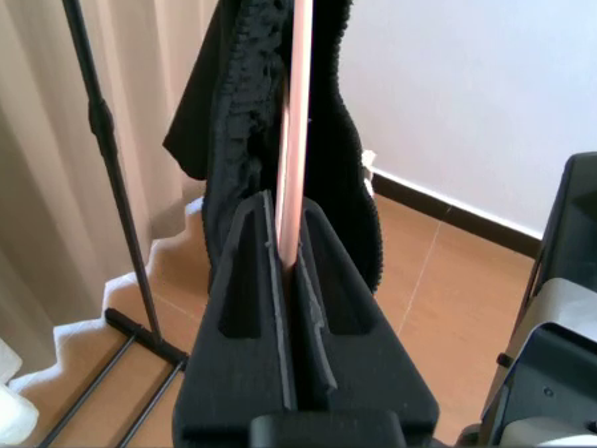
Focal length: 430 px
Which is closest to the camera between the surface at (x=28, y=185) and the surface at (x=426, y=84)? the surface at (x=28, y=185)
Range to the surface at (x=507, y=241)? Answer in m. 1.59 metres
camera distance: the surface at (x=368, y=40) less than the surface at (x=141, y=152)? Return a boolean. false
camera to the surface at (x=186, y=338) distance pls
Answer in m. 1.24 metres
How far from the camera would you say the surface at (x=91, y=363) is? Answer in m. 1.15 metres
